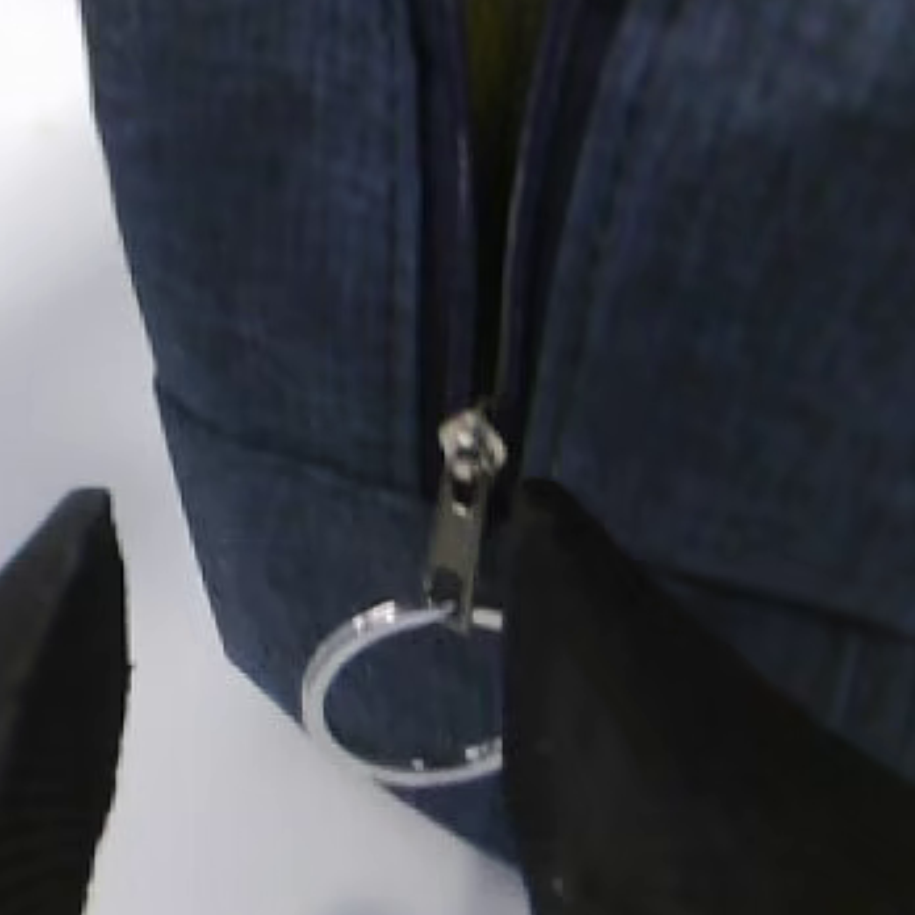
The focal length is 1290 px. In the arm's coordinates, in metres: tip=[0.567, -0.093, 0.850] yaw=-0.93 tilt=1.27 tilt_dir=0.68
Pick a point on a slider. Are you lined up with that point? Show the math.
Slider: at (469, 443)
Spot straight below the gripper: below the picture
Error right in the picture ≈ 0.018 m
Error up in the picture ≈ 0.020 m
Picture right, in the arm's axes = (cos(yaw), sin(yaw)) = (cos(-0.93), sin(-0.93)) = (0.598, -0.802)
Picture up, in the arm's axes = (-sin(yaw), cos(yaw)) = (0.802, 0.598)
Move = error right × picture right + error up × picture up = 0.018 × (0.598, -0.802) + 0.020 × (0.802, 0.598) = (0.027, -0.002) m
Goal = tip + move = (0.567, -0.093) + (0.027, -0.002) = (0.594, -0.095) m
Distance to move = √(0.027² + (-0.002)²) = 0.027 m
Lined up (within 0.02 m)? 0.027 ≥ 0.02, so no
